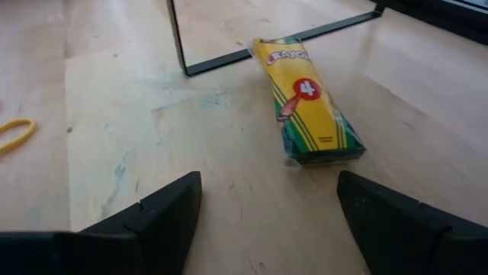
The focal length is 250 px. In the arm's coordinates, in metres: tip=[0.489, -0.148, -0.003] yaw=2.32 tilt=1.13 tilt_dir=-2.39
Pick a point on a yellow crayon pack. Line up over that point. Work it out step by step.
Yellow crayon pack: at (309, 103)
Going straight down, the gripper lands at: (268, 185)
Error right in the picture ≈ 0.022 m
Error up in the picture ≈ 0.038 m
Picture right, in the arm's axes = (cos(yaw), sin(yaw)) = (cos(2.32), sin(2.32)) = (-0.681, 0.732)
Picture up, in the arm's axes = (-sin(yaw), cos(yaw)) = (-0.732, -0.681)
Move = error right × picture right + error up × picture up = 0.022 × (-0.681, 0.732) + 0.038 × (-0.732, -0.681) = (-0.043, -0.010) m
Target = tip + move = (0.489, -0.148) + (-0.043, -0.010) = (0.446, -0.158) m
Distance to move = √((-0.043)² + (-0.010)²) = 0.044 m
Already lined up (within 0.02 m)? 0.044 ≥ 0.02, so no
